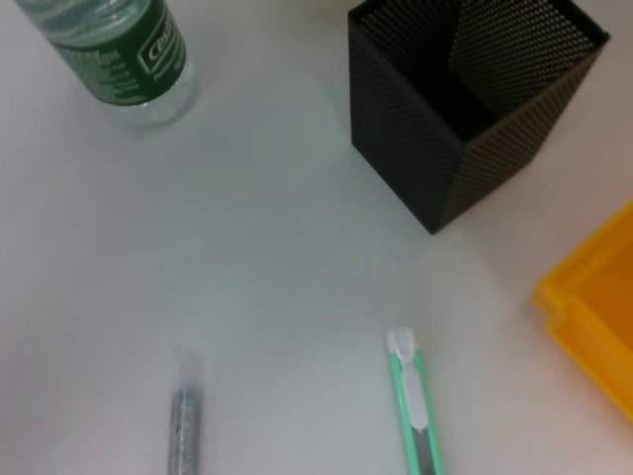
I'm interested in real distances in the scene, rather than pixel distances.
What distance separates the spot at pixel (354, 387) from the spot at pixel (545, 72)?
17 centimetres
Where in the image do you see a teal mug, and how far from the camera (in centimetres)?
can't see any teal mug
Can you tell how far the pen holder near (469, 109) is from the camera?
33 centimetres
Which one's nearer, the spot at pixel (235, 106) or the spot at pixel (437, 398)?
the spot at pixel (437, 398)
